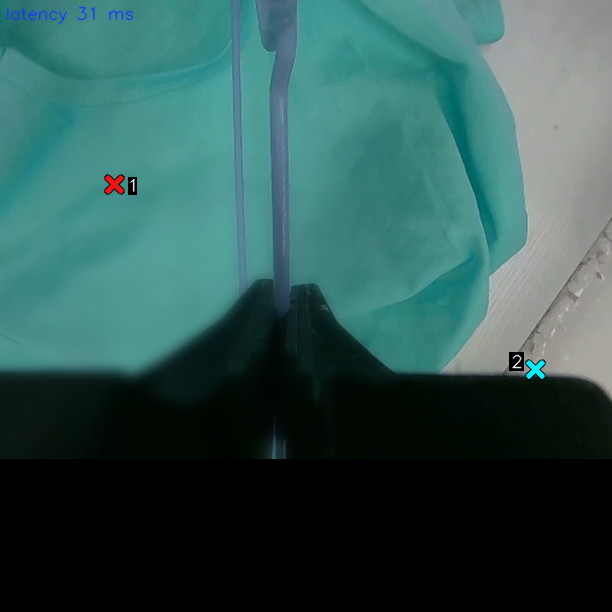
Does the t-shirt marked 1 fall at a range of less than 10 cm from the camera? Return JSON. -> {"estimate": false}
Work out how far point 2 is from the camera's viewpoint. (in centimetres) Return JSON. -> {"estimate_cm": 37.6}
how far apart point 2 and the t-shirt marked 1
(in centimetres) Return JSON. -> {"estimate_cm": 34.3}
